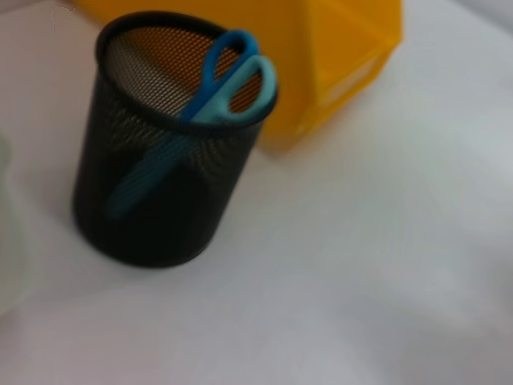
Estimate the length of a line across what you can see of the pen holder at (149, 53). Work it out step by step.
Real size ≈ 13.6 cm
Edge pixels: (157, 267), (194, 18)
Apparent size = √((194 - 157)² + (267 - 18)²) = 252 px
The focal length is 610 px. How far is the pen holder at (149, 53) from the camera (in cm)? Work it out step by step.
Depth = focal length · real size / apparent size = 610 · 13.6 / 252 = 32.9 cm
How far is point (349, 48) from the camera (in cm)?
51.7
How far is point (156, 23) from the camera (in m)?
0.329
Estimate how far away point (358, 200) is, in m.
0.442
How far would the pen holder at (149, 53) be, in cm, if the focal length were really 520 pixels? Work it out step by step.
Depth = focal length · real size / apparent size = 520 · 13.6 / 252 = 28.1 cm
